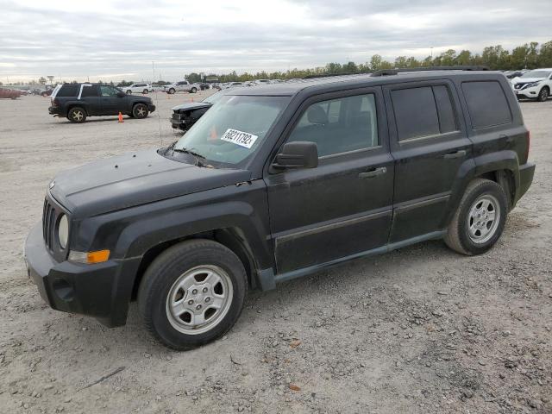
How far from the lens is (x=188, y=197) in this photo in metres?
3.13

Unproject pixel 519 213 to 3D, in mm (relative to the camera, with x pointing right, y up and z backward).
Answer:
(3150, -84, -5988)

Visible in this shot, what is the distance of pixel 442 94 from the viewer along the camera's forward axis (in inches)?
169

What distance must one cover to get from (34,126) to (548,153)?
62.7 ft

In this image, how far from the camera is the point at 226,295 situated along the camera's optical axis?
3381 millimetres

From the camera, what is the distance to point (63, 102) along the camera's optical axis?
19.8m

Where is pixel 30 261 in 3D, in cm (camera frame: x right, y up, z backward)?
(-173, -39, -326)

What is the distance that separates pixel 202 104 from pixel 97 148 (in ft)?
10.9

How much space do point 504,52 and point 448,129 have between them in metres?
78.0

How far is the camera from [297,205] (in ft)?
11.6

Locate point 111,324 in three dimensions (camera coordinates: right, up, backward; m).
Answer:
(-1.10, -0.79, -3.09)

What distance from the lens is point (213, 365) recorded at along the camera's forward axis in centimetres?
315

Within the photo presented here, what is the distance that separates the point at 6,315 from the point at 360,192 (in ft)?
10.1

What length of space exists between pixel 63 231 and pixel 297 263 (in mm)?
1709

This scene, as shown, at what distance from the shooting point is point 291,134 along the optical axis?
355 centimetres

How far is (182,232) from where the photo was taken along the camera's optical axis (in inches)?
121

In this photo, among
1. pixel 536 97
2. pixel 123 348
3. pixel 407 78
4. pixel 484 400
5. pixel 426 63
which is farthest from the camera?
pixel 426 63

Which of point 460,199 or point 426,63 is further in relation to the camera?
point 426,63

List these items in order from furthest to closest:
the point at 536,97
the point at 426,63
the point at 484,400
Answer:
the point at 426,63 > the point at 536,97 > the point at 484,400

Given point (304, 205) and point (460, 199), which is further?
point (460, 199)

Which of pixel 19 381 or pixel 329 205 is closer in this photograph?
pixel 19 381

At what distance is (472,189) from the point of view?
449 centimetres

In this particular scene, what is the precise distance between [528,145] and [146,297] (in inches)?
166
